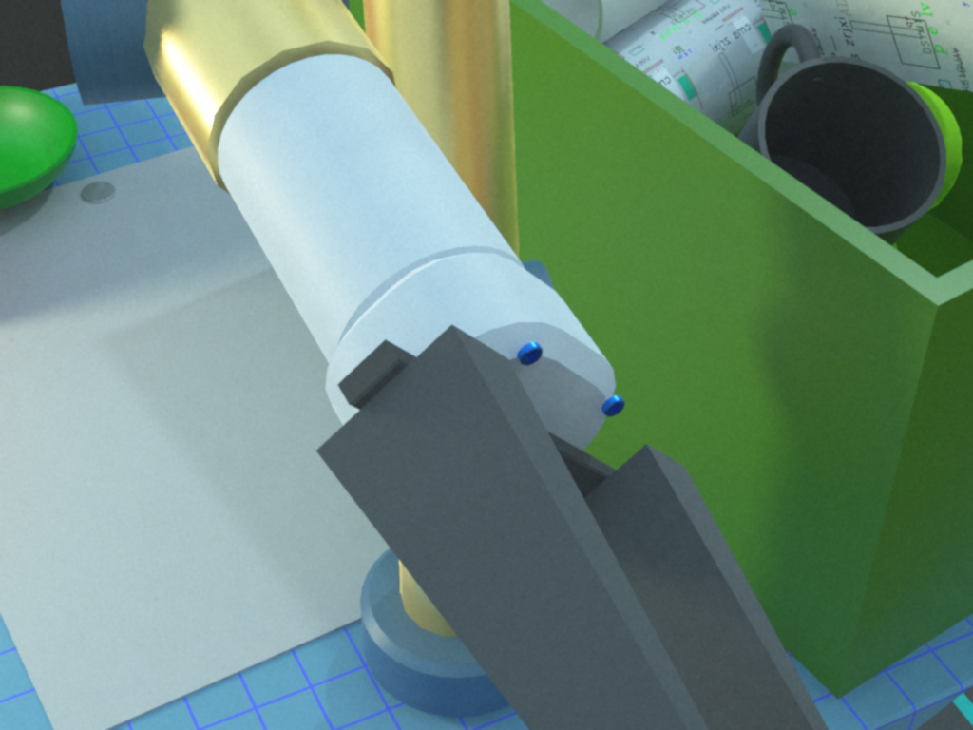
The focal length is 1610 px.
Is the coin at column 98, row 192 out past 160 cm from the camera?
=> no
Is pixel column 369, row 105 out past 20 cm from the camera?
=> yes
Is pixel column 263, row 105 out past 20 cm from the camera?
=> yes
